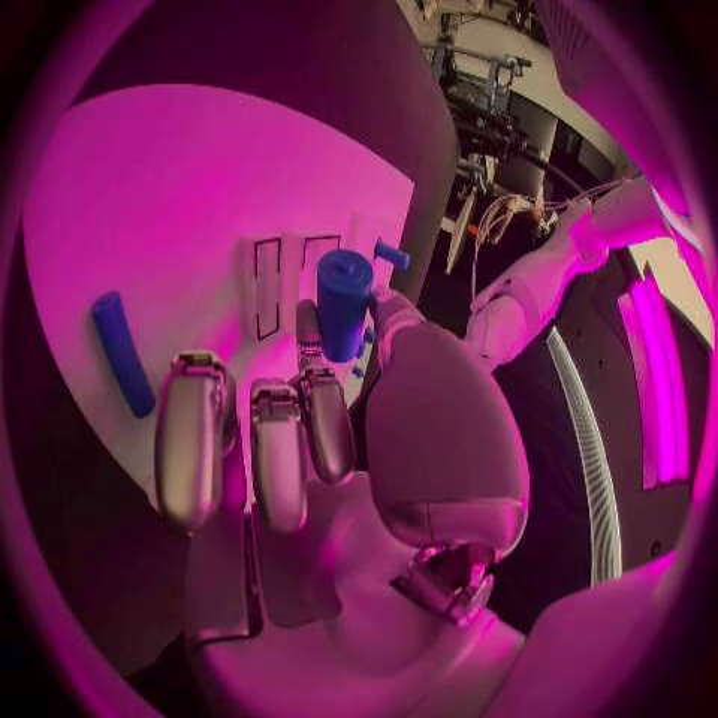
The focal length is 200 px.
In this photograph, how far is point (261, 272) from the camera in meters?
0.111

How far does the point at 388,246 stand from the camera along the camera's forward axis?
22.9cm

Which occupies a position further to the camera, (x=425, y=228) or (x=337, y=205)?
(x=425, y=228)

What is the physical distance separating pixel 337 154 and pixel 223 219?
0.101 metres

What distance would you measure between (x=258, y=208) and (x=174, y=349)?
0.271ft

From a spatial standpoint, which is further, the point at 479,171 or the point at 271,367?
the point at 479,171

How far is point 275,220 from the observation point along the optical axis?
0.379ft

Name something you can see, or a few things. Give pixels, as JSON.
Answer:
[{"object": "blue rod", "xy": [120, 355]}]

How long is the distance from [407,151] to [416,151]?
0.038 m

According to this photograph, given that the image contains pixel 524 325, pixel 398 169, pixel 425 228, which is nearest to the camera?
pixel 398 169

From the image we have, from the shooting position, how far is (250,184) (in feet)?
0.294

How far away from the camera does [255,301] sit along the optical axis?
11.7 centimetres

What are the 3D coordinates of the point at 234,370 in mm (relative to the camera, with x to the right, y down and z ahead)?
(-89, 7, 134)

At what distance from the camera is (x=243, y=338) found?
133 millimetres

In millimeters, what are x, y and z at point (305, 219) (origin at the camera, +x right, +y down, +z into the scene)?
(-36, -84, 136)

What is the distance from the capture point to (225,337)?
0.118 metres

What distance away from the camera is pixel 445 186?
0.443m

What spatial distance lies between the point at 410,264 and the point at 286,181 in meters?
0.384
